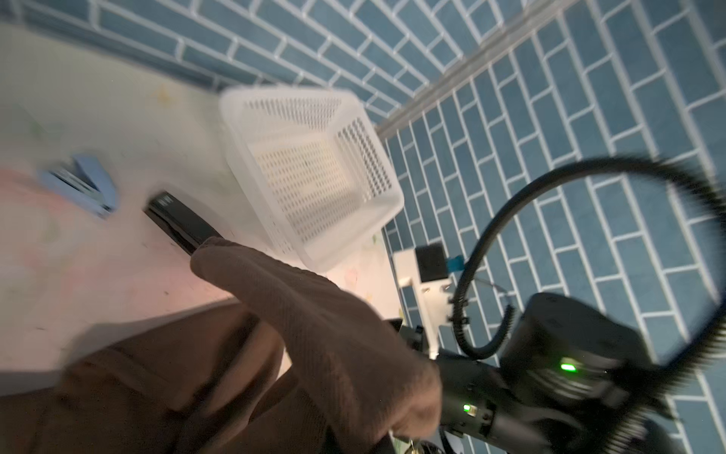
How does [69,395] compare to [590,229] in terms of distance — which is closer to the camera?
[69,395]

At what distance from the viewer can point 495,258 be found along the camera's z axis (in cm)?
55.5

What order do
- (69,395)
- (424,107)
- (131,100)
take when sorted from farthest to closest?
1. (424,107)
2. (131,100)
3. (69,395)

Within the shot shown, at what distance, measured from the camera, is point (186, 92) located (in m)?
0.40

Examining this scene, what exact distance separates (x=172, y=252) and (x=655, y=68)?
74.7 cm

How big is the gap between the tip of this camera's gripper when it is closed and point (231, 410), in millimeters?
277

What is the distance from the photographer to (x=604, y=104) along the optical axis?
1.397 feet

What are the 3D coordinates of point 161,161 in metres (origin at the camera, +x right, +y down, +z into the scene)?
(-0.264, -0.112, 0.351)

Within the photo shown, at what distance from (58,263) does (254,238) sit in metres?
0.21

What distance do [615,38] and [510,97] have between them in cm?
14.8

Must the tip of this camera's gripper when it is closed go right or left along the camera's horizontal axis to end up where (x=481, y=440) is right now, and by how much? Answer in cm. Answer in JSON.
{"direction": "right", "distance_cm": 9.4}

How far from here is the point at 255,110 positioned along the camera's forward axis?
1.249ft

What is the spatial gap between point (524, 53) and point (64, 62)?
27.77 inches

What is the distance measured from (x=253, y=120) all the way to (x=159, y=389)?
35.7 cm

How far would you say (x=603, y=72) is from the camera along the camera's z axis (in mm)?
423

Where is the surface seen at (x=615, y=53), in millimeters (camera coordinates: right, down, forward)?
(425, -295, 413)

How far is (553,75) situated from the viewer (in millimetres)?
459

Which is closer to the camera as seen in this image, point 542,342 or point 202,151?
point 542,342

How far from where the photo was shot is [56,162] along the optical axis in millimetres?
278

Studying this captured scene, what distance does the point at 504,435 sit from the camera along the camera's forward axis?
0.252 ft

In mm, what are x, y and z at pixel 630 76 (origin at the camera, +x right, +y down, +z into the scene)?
(440, -256, 405)

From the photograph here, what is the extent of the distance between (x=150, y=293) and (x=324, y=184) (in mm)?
363

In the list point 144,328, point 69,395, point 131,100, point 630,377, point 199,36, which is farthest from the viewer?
point 199,36

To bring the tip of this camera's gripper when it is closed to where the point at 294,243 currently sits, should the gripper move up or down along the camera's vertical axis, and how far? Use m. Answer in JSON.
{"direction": "up", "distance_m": 0.056}

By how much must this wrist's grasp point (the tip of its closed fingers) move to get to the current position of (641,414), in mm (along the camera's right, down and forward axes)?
(144, 25, 31)

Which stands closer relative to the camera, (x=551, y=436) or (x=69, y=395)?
(x=551, y=436)

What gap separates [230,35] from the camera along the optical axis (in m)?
0.39
